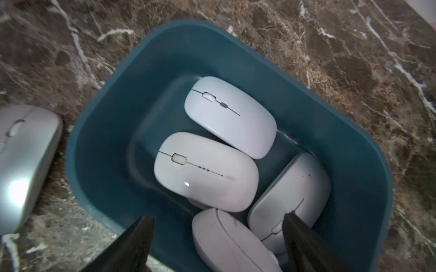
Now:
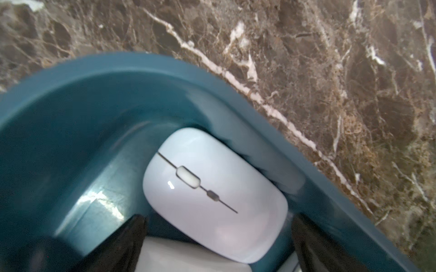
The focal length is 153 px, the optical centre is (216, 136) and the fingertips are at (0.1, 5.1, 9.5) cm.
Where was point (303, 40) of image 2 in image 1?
[270, 29]
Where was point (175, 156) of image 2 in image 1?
[201, 89]
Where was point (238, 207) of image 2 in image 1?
[240, 112]
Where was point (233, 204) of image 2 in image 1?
[236, 110]
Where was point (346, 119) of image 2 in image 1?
[313, 73]
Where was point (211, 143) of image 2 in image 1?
[219, 81]
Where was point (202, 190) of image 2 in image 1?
[217, 102]
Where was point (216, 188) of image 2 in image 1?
[225, 101]
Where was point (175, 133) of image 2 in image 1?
[199, 80]
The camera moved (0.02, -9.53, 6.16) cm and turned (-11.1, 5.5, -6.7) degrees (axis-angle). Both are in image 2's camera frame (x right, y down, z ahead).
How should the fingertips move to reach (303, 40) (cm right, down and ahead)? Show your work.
Match in image 1: (270, 29)
Lens distortion: small, but non-square pixels can throw off triangulation
Estimated depth: about 13.6 cm
Right of the camera: about 7.8 cm
Down from the camera: about -8.0 cm
Offset = (right, down, depth) - fingertips = (7.8, -8.0, 13.6) - (0.1, 5.1, 9.5) = (7.7, -13.1, 4.1) cm
Between the fingers? no
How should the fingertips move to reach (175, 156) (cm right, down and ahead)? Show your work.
Match in image 1: (201, 89)
Lens distortion: small
Corrected for the turn = (201, 89) rotated by (11.1, -5.5, 6.7) degrees = (192, 51)
Shift in y = 51 - 156 = -105 px
Pixels from centre = 51 - 136 = -85 px
Depth = (focal length * move down - pixels from centre * move ahead) / shift = (153 * (-9.53) - (-85) * 6.16) / (-105) = (-1458.09 - (-523.6)) / (-105) = -934.49 / (-105) = 8.9 cm
Right of the camera = (x - centre x) * depth / focal length = (175 - 216) * 8.9 / 153 = -2.4 cm
Down from the camera = (y - centre y) * depth / focal length = (156 - 136) * 8.9 / 153 = 1.2 cm
Offset = (right, down, depth) - fingertips = (-2.4, 1.2, 8.9) - (0.1, 5.1, 9.5) = (-2.5, -3.9, -0.6) cm
Between the fingers? no
